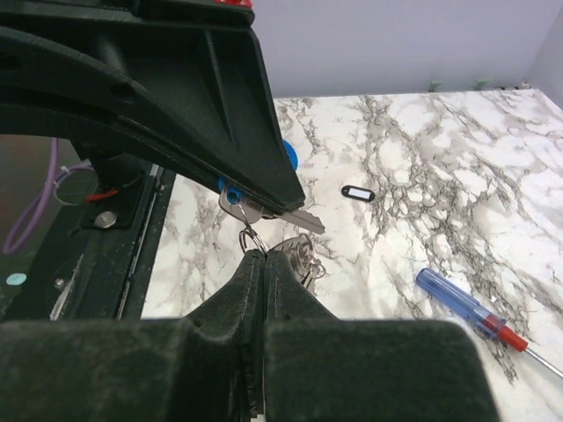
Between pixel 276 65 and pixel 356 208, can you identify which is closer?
pixel 356 208

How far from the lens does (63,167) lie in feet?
1.828

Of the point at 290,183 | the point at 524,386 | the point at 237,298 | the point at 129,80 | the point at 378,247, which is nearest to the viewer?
the point at 237,298

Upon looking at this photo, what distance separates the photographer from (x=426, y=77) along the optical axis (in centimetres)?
73.7

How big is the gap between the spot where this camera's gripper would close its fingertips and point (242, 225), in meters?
0.326

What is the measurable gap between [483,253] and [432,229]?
0.066 metres

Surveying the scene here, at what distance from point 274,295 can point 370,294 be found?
32.9 centimetres

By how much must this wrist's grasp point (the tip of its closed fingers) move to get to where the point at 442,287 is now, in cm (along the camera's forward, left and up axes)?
(23.1, -18.1, -6.3)

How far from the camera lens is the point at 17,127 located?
0.126 m

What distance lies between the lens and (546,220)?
463 mm

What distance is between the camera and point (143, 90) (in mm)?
116

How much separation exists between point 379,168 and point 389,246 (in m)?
0.154

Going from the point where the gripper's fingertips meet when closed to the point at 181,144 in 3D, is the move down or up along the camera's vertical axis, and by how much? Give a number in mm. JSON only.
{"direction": "up", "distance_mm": 46}

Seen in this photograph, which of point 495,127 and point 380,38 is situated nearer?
point 495,127

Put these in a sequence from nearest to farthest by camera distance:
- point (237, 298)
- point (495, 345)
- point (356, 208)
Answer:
1. point (237, 298)
2. point (495, 345)
3. point (356, 208)

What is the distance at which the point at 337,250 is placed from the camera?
0.439 meters

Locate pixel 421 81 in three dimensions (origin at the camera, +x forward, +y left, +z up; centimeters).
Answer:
(74.3, -29.9, 28.7)

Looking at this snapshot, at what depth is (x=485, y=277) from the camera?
406mm

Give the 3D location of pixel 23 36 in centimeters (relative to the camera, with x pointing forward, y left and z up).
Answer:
(9.7, 7.4, 5.0)

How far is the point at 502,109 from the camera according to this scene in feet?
2.134

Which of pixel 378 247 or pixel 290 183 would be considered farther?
pixel 378 247

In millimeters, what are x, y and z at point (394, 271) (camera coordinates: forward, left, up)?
(415, -133, -70)

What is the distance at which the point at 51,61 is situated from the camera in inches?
4.07

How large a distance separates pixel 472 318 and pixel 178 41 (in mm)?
378

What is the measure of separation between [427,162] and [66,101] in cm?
52.9

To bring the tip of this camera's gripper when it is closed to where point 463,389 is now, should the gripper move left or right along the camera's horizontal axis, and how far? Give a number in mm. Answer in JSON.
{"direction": "right", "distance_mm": 21}

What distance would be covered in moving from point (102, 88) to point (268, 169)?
2.63 inches
